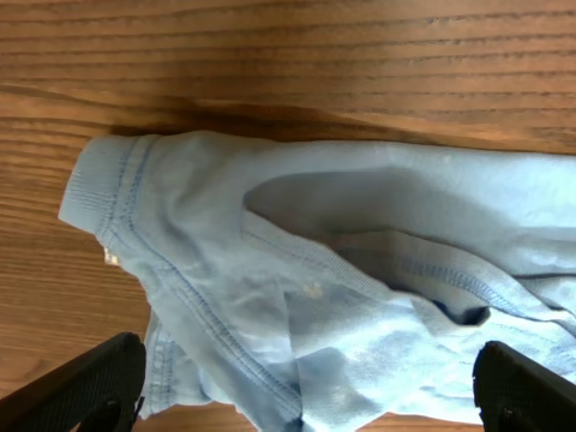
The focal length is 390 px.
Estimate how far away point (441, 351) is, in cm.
18.3
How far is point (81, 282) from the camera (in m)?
0.207
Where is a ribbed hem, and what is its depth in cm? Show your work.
Location: (88, 204)
Edges: (79, 228), (110, 136)
Size in pixels = √((110 − 79)² + (228 − 136)²) = 97 px
Real size ≈ 3.8 cm
Distance from the camera = focal length × real size ÷ size in pixels = 390 × 3.8 ÷ 97 = 15.3 cm
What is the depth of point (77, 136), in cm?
16.8
